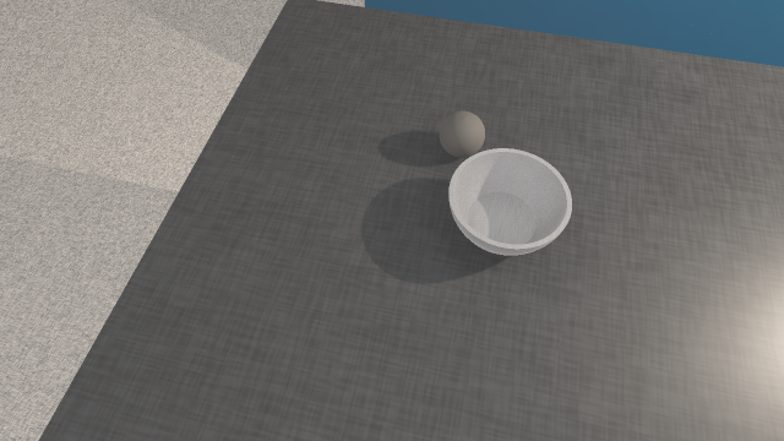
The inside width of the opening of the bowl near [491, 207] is 8.5 centimeters.
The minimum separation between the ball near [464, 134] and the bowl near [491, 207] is 2.0 centimeters.
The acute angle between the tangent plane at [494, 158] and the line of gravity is 13°.
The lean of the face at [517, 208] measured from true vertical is 90°.
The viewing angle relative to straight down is 32°.
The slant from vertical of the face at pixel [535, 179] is 22°.
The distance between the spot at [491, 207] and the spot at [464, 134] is 6.5 centimeters.
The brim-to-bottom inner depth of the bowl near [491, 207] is 3.5 centimeters.
